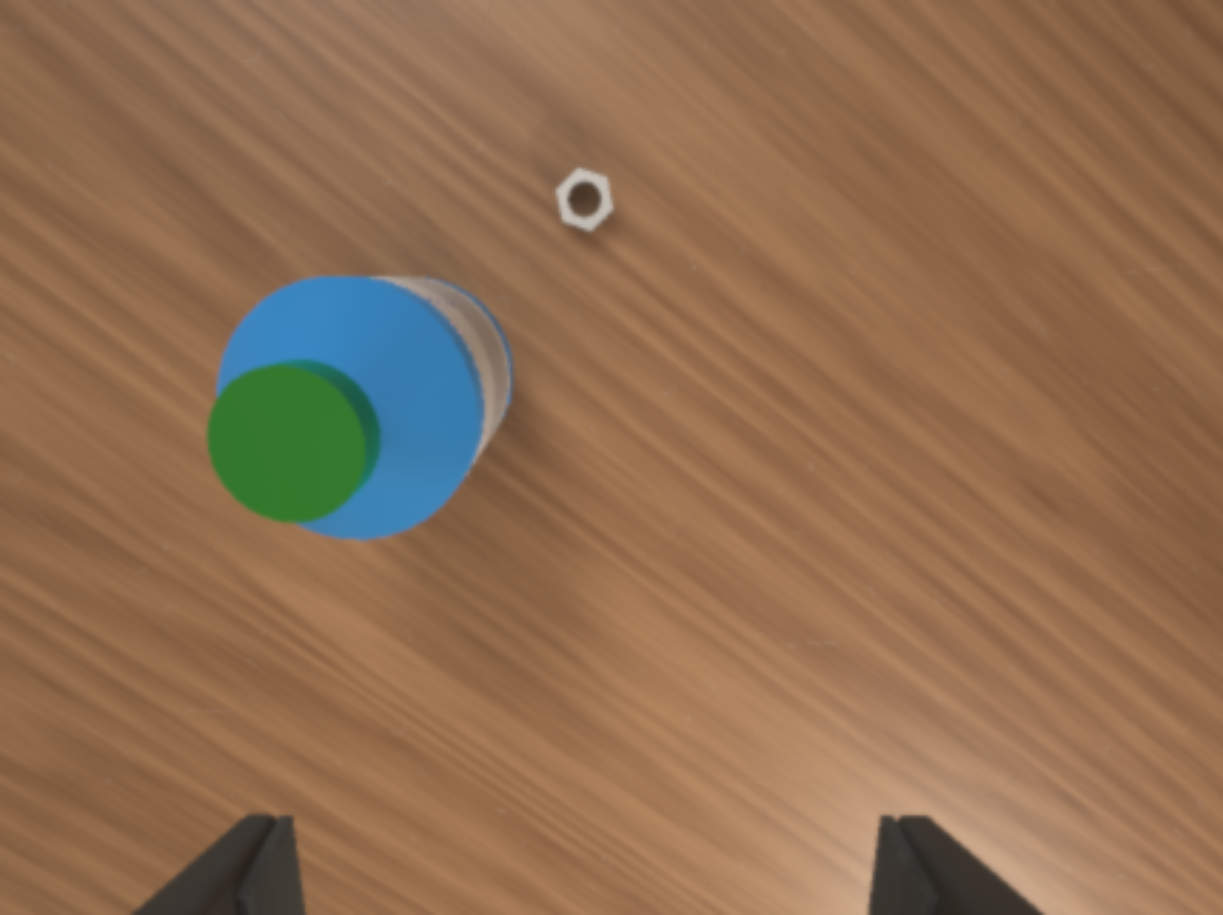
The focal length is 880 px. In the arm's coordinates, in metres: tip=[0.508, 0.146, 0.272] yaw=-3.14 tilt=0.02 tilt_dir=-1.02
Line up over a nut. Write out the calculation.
Nut: pixel (585, 181)
Going straight down, the gripper lands at: (590, 489)
Gap right in the image ≈ -0.002 m
Gap up in the image ≈ 0.099 m
Image right, in the arm's axes = (cos(yaw), sin(yaw)) = (cos(-3.14), sin(-3.14)) = (-1.000, -0.002)
Image up, in the arm's axes = (-sin(yaw), cos(yaw)) = (0.002, -1.000)
Move = gap right * image right + gap up * image up = -0.002 * (-1.000, -0.002) + 0.099 * (0.002, -1.000) = (0.002, -0.099) m
New position = tip + move = (0.508, 0.146) + (0.002, -0.099) = (0.510, 0.047) m
Length of the move = sqrt(0.002^2 + (-0.099)^2) = 0.099 m
Lined up to begin with (within 0.02 m)? 0.099 >= 0.02, so no
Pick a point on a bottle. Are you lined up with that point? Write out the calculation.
Bottle: pixel (326, 423)
Going straight down, the gripper lands at: (590, 489)
Gap right in the image ≈ -0.049 m
Gap up in the image ≈ 0.045 m
Image right, in the arm's axes = (cos(yaw), sin(yaw)) = (cos(-3.14), sin(-3.14)) = (-1.000, -0.002)
Image up, in the arm's axes = (-sin(yaw), cos(yaw)) = (0.002, -1.000)
Move = gap right * image right + gap up * image up = -0.049 * (-1.000, -0.002) + 0.045 * (0.002, -1.000) = (0.049, -0.045) m
New position = tip + move = (0.508, 0.146) + (0.049, -0.045) = (0.557, 0.101) m
Length of the move = sqrt(0.049^2 + (-0.045)^2) = 0.067 m
Lined up (within 0.02 m)? 0.067 >= 0.02, so no
